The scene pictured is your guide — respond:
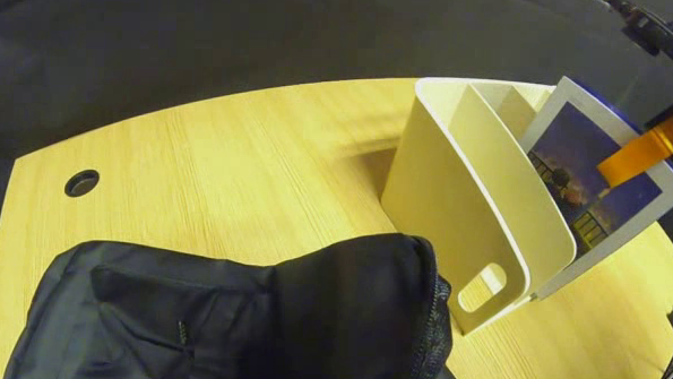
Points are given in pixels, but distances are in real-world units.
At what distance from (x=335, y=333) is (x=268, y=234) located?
300 mm

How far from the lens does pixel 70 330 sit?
238mm

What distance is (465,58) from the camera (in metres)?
0.72

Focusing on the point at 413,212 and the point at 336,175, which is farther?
the point at 336,175

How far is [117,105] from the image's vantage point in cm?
51.3

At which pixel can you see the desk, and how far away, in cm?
(232, 161), 50.3 cm

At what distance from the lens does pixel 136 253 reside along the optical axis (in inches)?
11.82

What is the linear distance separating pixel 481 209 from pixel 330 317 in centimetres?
21.1

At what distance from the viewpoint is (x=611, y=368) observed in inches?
13.18

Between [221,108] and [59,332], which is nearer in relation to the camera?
[59,332]

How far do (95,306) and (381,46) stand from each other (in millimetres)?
636

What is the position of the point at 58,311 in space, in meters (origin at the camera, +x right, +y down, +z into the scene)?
(-0.258, 0.107, 0.243)

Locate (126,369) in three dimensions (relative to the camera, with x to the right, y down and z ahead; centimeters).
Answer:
(-18.4, 16.3, 23.6)

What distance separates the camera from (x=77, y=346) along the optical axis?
23.1 centimetres

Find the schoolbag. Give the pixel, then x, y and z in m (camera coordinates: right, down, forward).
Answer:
[232,365], at (-0.089, 0.166, 0.262)

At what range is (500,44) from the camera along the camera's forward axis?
69.7 centimetres

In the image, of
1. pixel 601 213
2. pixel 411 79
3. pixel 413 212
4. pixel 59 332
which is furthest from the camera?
pixel 411 79

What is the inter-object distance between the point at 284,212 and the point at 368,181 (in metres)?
0.13

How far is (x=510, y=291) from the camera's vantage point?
0.913 feet
